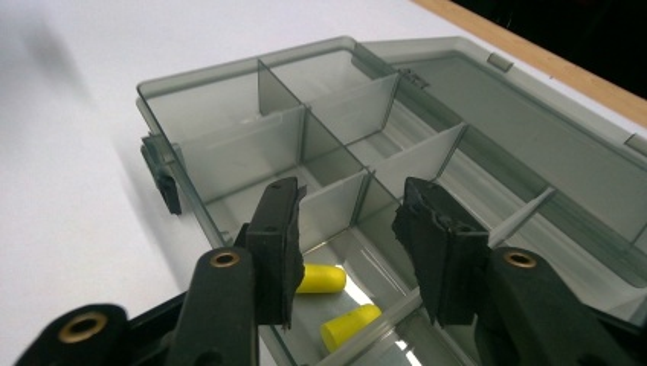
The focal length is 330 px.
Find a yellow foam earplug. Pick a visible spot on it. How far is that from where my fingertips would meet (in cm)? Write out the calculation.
Where the fingertips would meet: pixel (349, 208), depth ≈ 11.2 cm
Yellow foam earplug: pixel (337, 330), depth ≈ 12.1 cm
Forward = object depth - fingertip depth = 12.1 - 11.2 = 0.9 cm
Right of the fingertips ≈ -0.3 cm
Down from the fingertips ≈ 4.5 cm
Distance = √(forward² + right² + down²) = √(0.9² + (-0.3)² + 4.5²) = 4.6 cm
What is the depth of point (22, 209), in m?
0.155
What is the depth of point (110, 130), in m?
0.194
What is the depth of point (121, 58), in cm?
24.2
